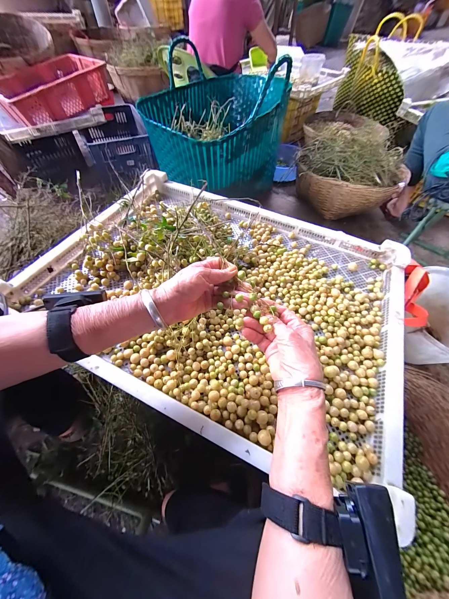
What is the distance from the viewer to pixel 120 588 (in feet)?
0.641

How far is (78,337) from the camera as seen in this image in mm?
240

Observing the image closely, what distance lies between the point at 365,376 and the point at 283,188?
116.7 centimetres

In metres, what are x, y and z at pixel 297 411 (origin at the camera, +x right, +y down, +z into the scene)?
(0.081, 0.123, 0.235)

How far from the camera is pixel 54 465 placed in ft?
1.767

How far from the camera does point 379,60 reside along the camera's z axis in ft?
3.914

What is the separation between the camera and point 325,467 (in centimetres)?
20.3

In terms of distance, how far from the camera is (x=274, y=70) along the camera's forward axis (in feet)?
2.071

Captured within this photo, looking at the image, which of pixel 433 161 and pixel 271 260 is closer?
pixel 271 260

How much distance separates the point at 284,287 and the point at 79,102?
1417 millimetres

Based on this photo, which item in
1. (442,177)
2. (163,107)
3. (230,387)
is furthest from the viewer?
(163,107)

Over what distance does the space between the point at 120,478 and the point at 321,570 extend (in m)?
0.523

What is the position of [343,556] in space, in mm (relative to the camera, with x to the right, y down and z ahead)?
(94, 202, 168)

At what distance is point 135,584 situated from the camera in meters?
0.198

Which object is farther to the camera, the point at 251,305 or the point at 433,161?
the point at 433,161

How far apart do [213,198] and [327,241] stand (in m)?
0.359

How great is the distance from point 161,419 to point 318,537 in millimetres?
452

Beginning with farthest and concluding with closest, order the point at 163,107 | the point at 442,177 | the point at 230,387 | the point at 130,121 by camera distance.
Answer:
the point at 130,121 → the point at 163,107 → the point at 442,177 → the point at 230,387

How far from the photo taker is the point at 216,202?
65.9cm

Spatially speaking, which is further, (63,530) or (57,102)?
(57,102)

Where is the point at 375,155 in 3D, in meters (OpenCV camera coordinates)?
(0.664, -0.632, 0.937)

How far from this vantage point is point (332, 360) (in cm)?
42.5

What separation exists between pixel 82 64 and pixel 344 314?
5.222 ft
